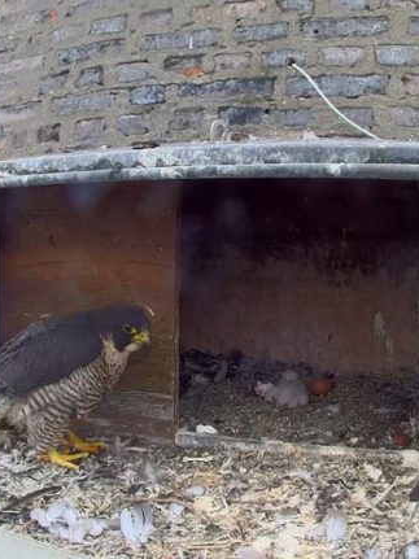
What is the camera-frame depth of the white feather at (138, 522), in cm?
175.0
